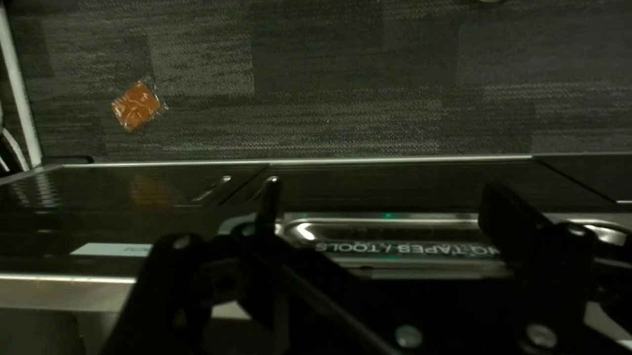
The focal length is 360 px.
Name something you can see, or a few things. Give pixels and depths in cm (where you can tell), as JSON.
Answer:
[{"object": "silver bar handle", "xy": [395, 230]}, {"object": "shiny orange wrapper", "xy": [136, 106], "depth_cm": 115.2}]

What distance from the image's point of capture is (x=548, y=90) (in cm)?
100.0

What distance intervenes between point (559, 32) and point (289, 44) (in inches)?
28.37

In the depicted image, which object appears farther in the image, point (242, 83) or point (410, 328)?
point (242, 83)

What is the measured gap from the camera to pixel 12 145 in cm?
121.9

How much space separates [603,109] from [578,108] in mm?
63

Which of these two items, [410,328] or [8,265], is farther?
[8,265]

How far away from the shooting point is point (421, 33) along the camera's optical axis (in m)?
0.994

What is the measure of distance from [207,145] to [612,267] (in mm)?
1147

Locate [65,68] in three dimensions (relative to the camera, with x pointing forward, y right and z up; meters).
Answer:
(1.151, -0.799, 0.350)

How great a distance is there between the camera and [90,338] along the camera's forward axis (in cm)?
28.1

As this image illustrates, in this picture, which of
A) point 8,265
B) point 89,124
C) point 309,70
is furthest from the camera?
point 89,124

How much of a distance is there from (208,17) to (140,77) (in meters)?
0.290

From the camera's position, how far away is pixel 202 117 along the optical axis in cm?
113.4

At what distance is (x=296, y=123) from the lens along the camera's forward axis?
1.105 meters

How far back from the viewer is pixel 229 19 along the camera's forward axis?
1.035 metres

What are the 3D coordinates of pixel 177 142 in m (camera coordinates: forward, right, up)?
(1.171, -0.454, 0.117)

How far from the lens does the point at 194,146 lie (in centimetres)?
116.7
